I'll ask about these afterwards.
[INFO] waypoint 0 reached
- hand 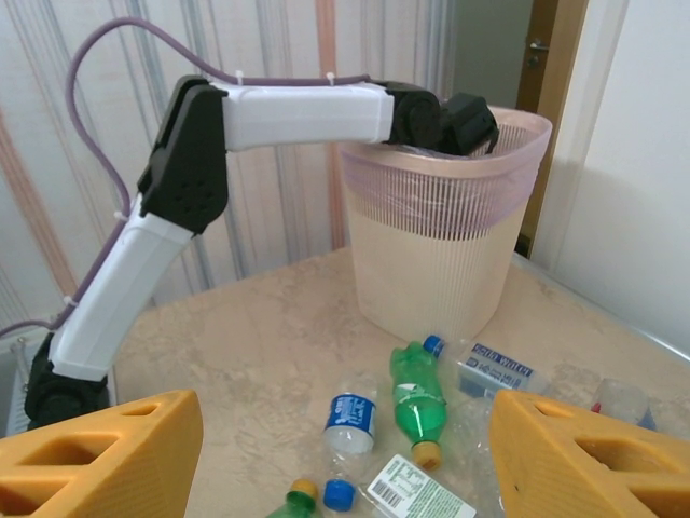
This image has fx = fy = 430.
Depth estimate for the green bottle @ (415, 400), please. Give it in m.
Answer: 0.485 meters
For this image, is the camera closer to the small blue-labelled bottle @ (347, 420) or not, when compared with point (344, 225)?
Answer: yes
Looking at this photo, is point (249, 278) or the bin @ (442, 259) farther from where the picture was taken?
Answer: point (249, 278)
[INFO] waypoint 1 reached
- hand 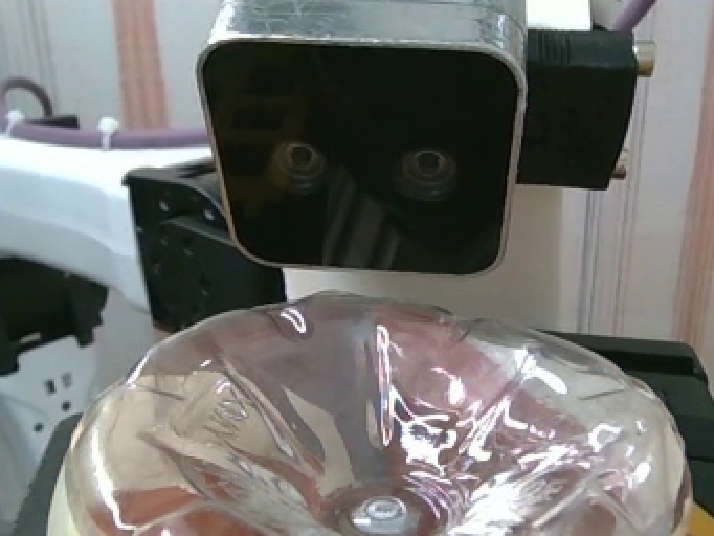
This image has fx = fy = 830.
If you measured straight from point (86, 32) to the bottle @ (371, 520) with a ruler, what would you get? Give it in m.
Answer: 0.705 meters
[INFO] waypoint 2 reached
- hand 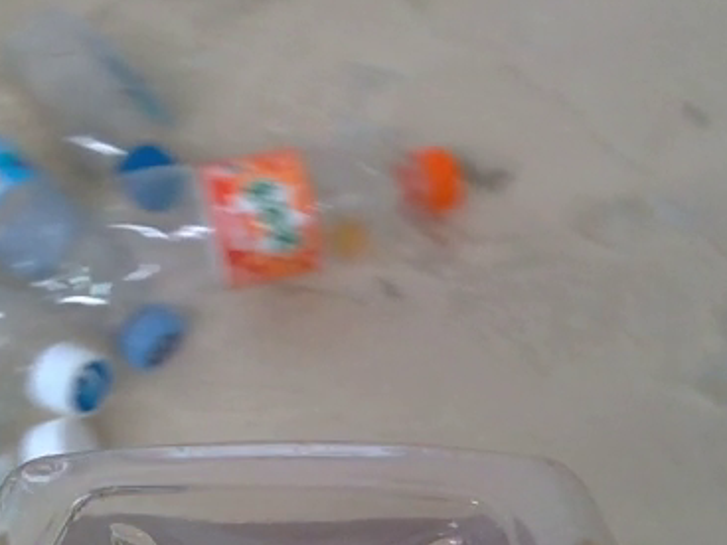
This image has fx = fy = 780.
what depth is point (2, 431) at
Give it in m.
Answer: 0.333 meters
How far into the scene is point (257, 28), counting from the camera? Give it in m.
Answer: 0.472 meters
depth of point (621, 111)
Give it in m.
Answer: 0.388 meters
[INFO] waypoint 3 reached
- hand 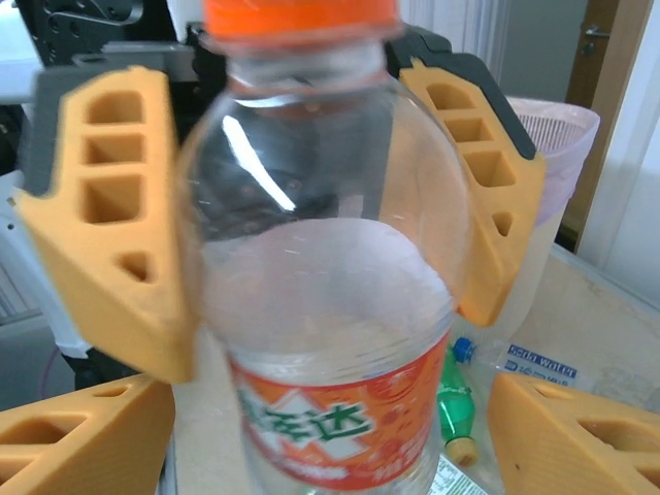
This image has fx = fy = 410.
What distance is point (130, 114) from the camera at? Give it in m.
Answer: 0.087 meters
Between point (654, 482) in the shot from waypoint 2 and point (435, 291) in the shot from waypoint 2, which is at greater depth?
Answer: point (435, 291) in the shot from waypoint 2
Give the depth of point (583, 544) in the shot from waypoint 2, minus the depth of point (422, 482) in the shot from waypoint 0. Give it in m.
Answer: -0.349 meters
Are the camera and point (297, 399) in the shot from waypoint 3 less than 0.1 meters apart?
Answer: yes
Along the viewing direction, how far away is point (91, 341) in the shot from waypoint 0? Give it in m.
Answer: 0.427 meters
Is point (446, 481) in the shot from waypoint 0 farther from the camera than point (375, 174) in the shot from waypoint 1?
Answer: yes
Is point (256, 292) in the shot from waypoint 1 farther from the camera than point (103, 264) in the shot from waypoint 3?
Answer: yes
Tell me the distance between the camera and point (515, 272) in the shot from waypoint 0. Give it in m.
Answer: 0.793 meters
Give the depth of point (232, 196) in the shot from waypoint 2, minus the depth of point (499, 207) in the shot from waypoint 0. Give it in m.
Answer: -0.179 meters
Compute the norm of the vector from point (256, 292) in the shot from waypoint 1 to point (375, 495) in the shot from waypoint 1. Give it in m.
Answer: 0.169 meters
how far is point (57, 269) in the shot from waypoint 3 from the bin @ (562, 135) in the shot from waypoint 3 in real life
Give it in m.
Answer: 0.643 meters
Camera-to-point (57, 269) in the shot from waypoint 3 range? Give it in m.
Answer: 0.069 meters
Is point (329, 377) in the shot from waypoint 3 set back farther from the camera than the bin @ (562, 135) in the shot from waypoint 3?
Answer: no
